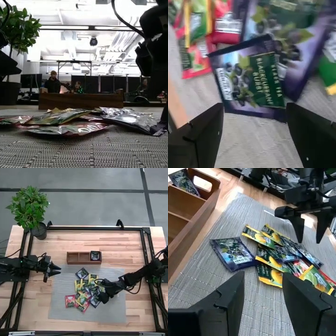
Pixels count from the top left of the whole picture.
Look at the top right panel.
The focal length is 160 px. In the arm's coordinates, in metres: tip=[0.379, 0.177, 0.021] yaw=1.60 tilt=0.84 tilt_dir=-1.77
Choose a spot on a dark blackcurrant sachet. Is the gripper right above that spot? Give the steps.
Dark blackcurrant sachet: at (251, 79)
Going straight down, the gripper lands at: (268, 105)
Gap right in the image ≈ -0.015 m
Gap up in the image ≈ 0.018 m
Image right, in the arm's axes = (cos(yaw), sin(yaw)) = (cos(1.60), sin(1.60)) = (-0.029, 1.000)
Image up, in the arm's axes = (-sin(yaw), cos(yaw)) = (-1.000, -0.029)
Move = gap right × image right + gap up × image up = -0.015 × (-0.029, 1.000) + 0.018 × (-1.000, -0.029) = (-0.018, -0.016) m
Target = tip + move = (0.379, 0.177) + (-0.018, -0.016) = (0.361, 0.161) m
Distance to move = √((-0.018)² + (-0.016)²) = 0.024 m
Lined up (within 0.02 m)? 0.024 ≥ 0.02, so no
